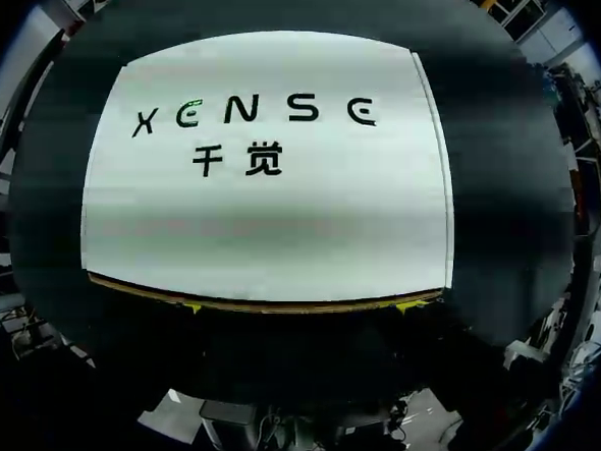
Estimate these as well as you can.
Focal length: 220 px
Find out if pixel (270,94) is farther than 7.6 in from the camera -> No.
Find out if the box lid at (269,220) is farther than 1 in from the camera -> Yes.
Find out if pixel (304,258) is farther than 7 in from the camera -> No.
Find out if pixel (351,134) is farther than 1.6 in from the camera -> Yes.
